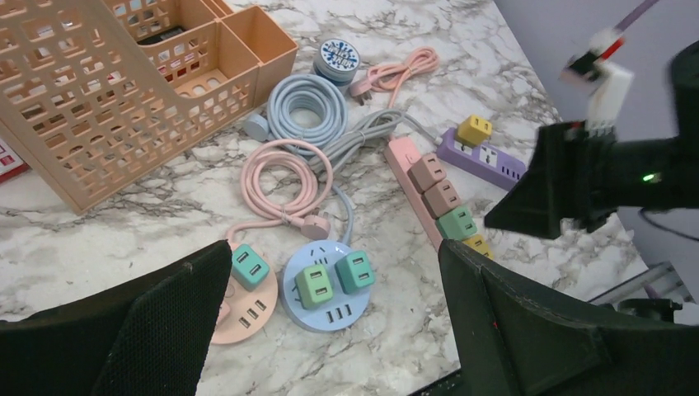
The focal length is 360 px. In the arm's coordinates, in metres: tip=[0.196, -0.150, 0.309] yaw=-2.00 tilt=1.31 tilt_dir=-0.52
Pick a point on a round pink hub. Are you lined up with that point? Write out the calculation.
Round pink hub: at (243, 317)
Where the gripper would land if lowered straight down: (259, 318)
Error right in the picture ≈ -0.017 m
Error up in the picture ≈ 0.000 m
Picture right, in the arm's axes = (cos(yaw), sin(yaw)) = (cos(-2.00), sin(-2.00)) = (-0.416, -0.909)
Picture up, in the arm's axes = (-sin(yaw), cos(yaw)) = (0.909, -0.416)
Move = error right * picture right + error up * picture up = -0.017 * (-0.416, -0.909) + 0.000 * (0.909, -0.416) = (0.007, 0.015) m
Target = tip + move = (0.196, -0.150) + (0.007, 0.015) = (0.203, -0.135) m
Length of the move = sqrt(0.007^2 + 0.015^2) = 0.017 m
Lined up (within 0.02 m)? 0.017 < 0.02, so yes
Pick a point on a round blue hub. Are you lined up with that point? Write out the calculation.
Round blue hub: at (326, 317)
Where the gripper would land if lowered straight down: (259, 318)
Error right in the picture ≈ 0.073 m
Error up in the picture ≈ 0.003 m
Picture right, in the arm's axes = (cos(yaw), sin(yaw)) = (cos(-2.00), sin(-2.00)) = (-0.416, -0.909)
Picture up, in the arm's axes = (-sin(yaw), cos(yaw)) = (0.909, -0.416)
Move = error right * picture right + error up * picture up = 0.073 * (-0.416, -0.909) + 0.003 * (0.909, -0.416) = (-0.028, -0.068) m
Target = tip + move = (0.196, -0.150) + (-0.028, -0.068) = (0.168, -0.218) m
Length of the move = sqrt((-0.028)^2 + (-0.068)^2) = 0.074 m
Lined up (within 0.02 m)? 0.074 >= 0.02, so no
